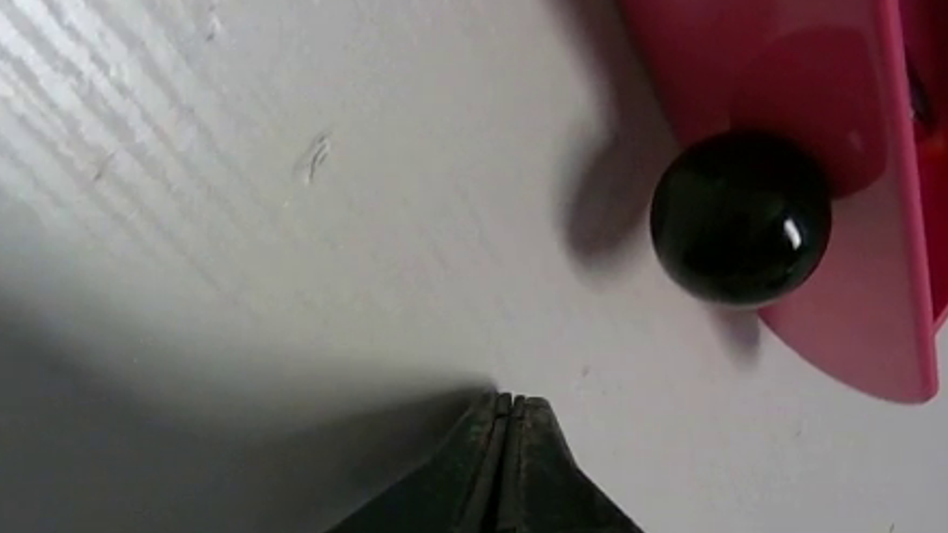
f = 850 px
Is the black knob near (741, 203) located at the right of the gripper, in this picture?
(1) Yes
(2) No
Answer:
1
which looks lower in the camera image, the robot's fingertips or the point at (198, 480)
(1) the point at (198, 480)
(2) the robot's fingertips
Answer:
1
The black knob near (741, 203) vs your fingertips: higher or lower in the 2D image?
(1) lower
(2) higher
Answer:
2
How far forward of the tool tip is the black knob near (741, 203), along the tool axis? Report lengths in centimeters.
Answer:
1.9 cm
